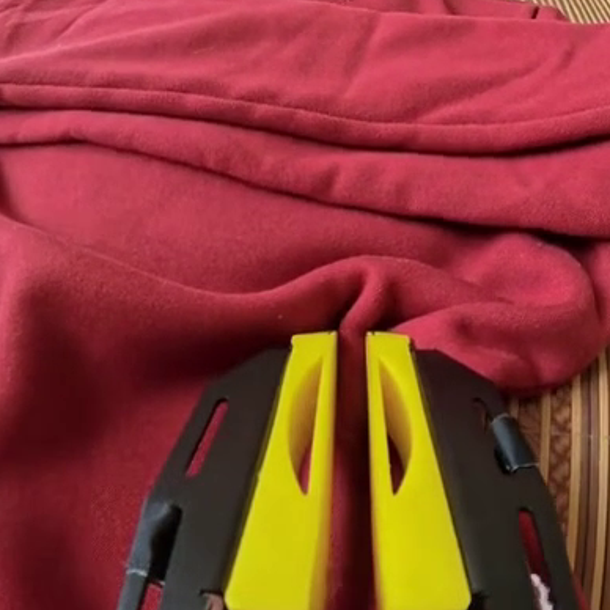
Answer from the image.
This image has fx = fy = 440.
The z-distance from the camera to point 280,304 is 14.0 cm.
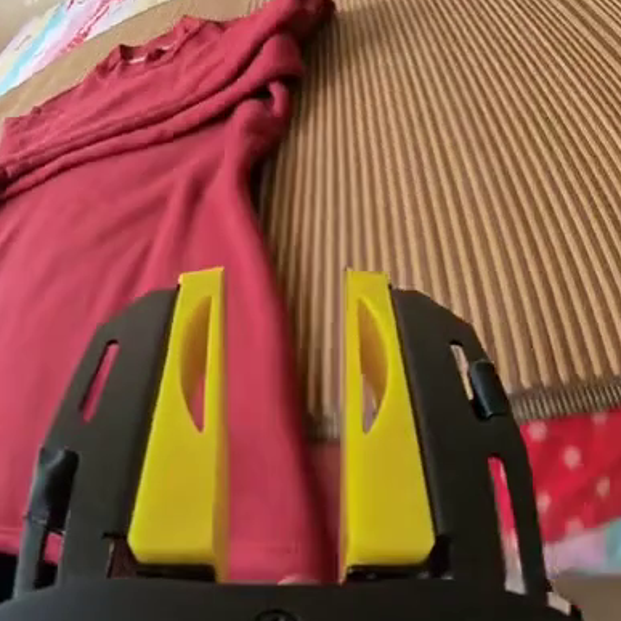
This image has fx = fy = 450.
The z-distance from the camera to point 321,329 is 24.9 cm.
